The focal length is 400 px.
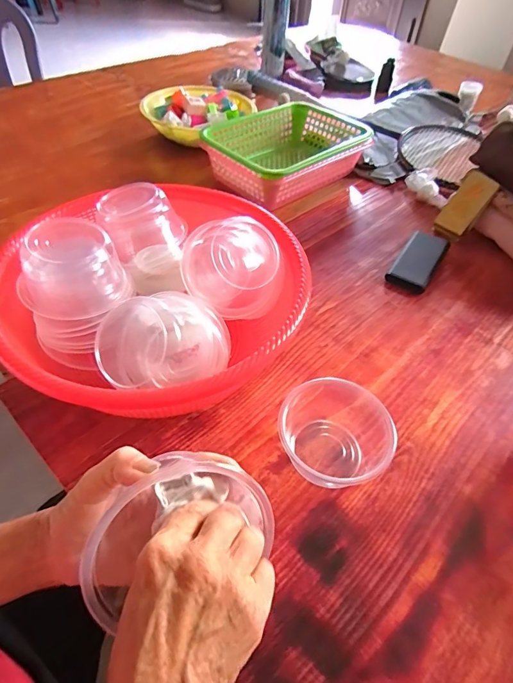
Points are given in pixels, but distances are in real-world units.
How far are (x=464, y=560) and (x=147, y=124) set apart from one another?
1036mm

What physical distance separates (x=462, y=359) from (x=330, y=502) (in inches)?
11.06

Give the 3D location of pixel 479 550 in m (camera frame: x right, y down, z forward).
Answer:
(0.215, 0.201, 0.387)

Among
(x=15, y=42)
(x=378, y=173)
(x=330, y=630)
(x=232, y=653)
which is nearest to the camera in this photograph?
(x=232, y=653)

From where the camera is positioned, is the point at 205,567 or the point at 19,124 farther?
the point at 19,124

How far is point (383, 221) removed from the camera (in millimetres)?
764

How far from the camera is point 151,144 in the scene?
0.924 meters

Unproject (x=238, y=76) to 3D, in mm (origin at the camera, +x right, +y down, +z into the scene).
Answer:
(-49, -743, 1128)

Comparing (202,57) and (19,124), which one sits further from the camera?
(202,57)

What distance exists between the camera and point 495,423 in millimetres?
480

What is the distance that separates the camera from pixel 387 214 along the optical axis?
77.7 centimetres

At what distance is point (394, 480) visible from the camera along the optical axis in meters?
0.431

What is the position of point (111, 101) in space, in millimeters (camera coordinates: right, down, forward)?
(-387, -642, 1077)

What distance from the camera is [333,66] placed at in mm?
1267

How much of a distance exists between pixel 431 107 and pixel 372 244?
62.1 cm

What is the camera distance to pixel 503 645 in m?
0.340

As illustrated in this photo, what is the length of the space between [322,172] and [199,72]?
33.97 inches

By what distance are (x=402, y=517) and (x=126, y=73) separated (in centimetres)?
139.4

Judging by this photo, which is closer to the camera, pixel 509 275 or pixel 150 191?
pixel 150 191

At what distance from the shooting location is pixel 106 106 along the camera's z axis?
1046 mm

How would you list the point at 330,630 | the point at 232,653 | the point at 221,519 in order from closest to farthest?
the point at 232,653, the point at 221,519, the point at 330,630

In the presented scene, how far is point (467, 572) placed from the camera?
373 mm

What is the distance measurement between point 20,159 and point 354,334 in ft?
2.525
